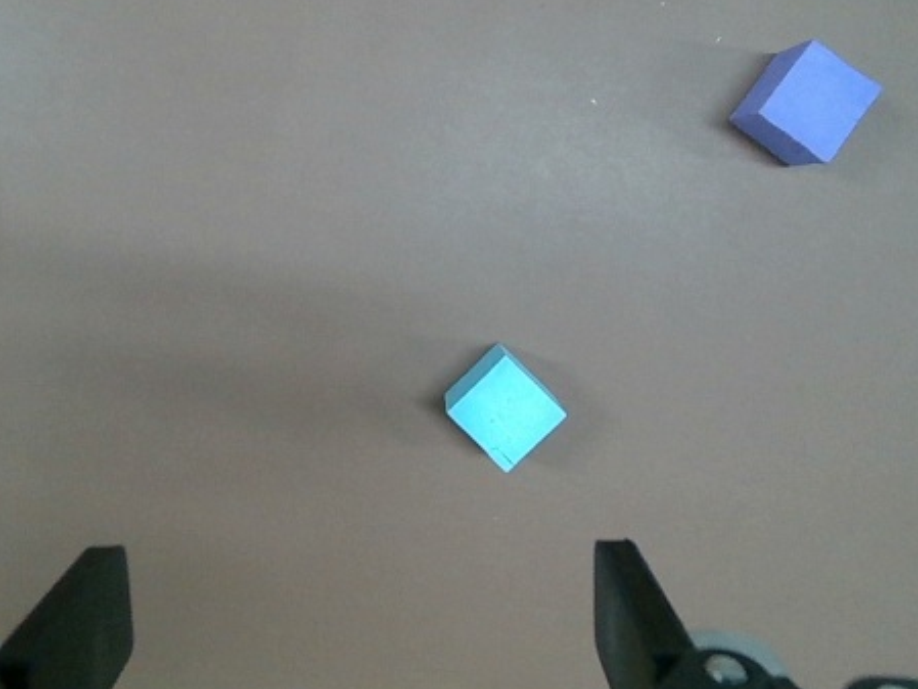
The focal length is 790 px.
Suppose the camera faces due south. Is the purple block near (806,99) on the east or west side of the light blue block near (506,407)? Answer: west
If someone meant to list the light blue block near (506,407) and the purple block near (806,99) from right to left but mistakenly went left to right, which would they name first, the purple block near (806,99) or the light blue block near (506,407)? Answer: the light blue block
